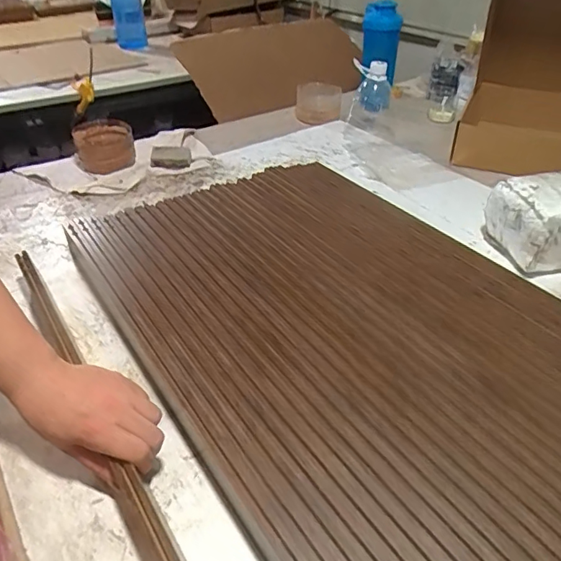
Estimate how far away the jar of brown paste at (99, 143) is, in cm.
95.8
